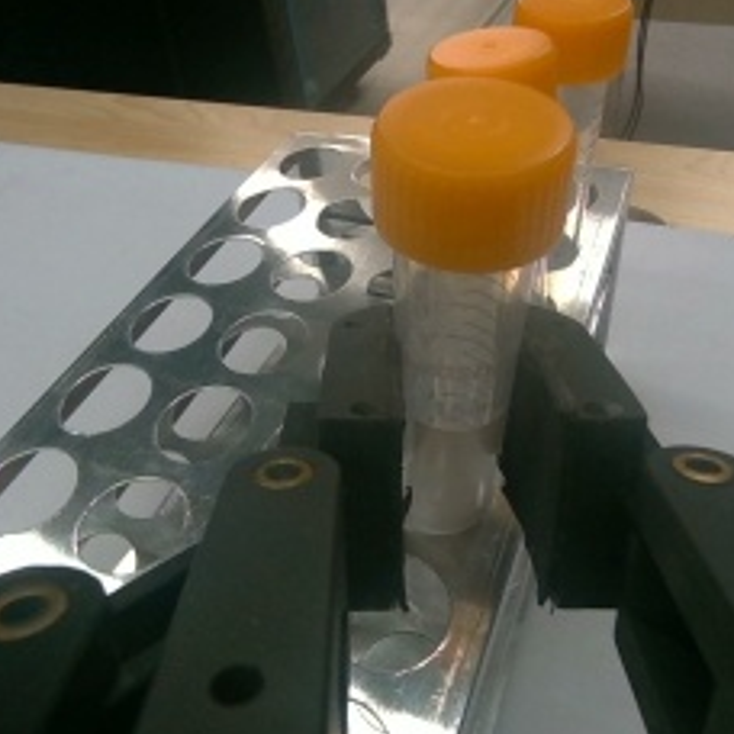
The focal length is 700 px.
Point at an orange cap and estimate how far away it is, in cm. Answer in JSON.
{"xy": [474, 146], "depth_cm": 6.3}
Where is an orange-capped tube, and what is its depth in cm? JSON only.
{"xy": [490, 53], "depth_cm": 10.8}
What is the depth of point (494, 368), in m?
0.084
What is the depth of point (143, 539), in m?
0.116
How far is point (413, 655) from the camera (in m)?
0.099
